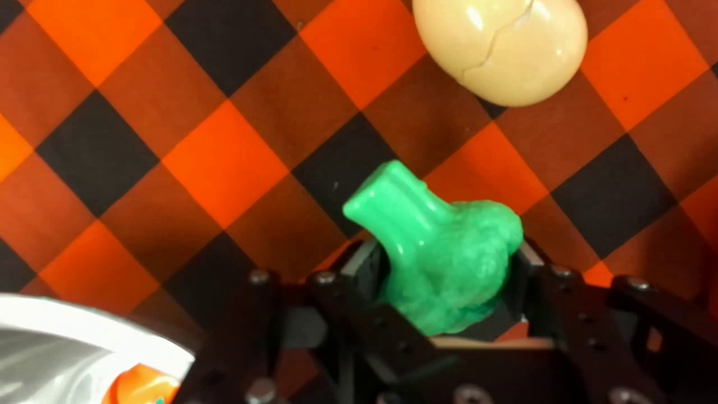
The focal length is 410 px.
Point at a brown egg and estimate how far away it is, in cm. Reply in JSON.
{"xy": [505, 50], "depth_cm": 13.5}
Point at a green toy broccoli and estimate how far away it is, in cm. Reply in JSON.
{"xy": [443, 252], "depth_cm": 14.2}
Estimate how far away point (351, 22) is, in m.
0.173
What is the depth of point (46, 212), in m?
0.189
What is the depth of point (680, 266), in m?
0.186
